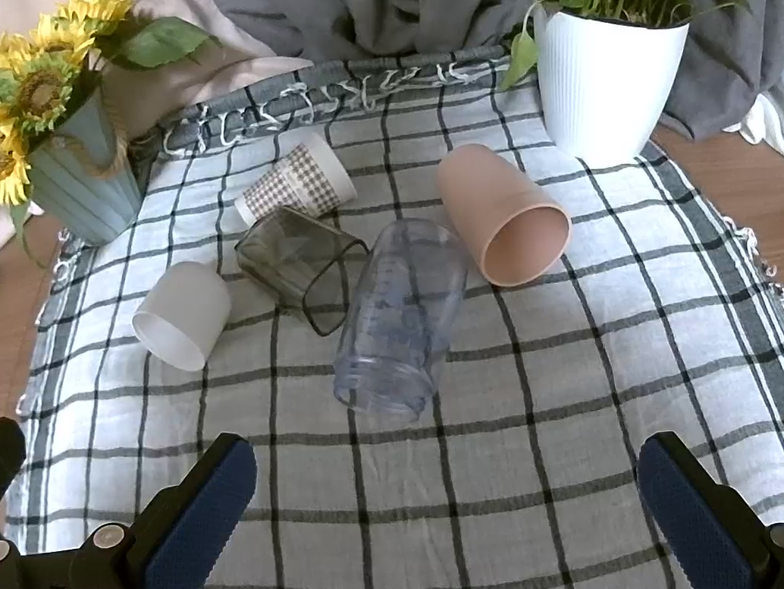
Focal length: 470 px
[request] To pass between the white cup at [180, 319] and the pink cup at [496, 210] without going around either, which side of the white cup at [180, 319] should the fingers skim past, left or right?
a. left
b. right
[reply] b
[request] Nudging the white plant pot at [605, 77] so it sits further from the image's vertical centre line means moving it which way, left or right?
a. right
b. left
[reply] a
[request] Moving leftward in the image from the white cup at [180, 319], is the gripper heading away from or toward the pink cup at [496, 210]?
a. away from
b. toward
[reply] a
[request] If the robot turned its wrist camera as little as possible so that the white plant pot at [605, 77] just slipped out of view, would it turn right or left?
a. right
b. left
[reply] b
